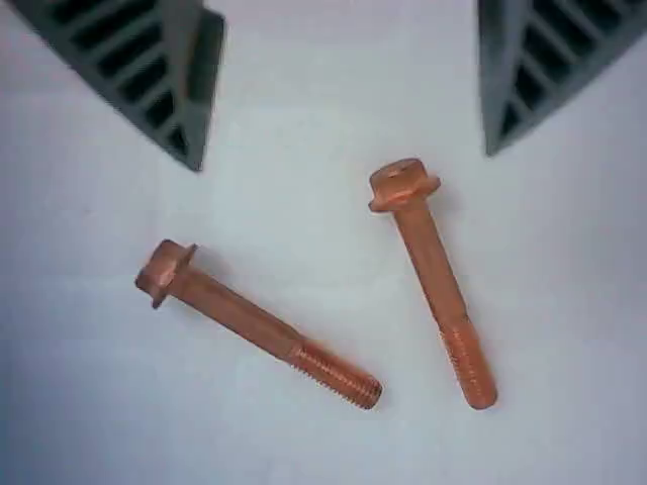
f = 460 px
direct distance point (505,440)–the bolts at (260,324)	15.1 cm
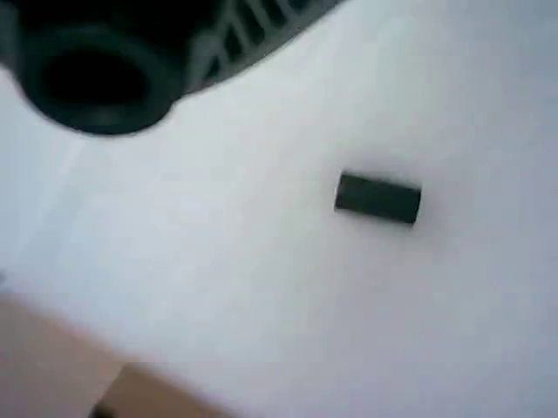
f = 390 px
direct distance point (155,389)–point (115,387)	3.0 cm
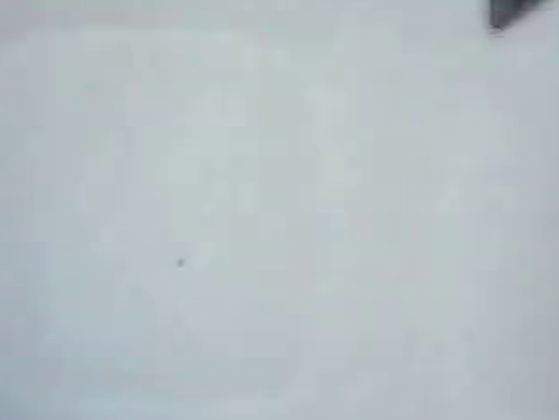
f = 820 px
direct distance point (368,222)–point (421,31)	5.9 cm
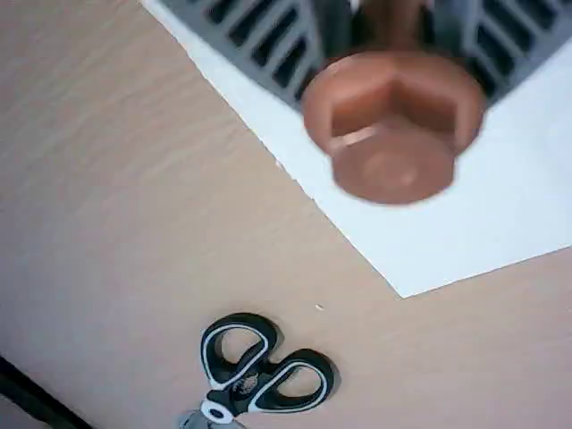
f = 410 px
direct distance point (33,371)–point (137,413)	6.8 cm
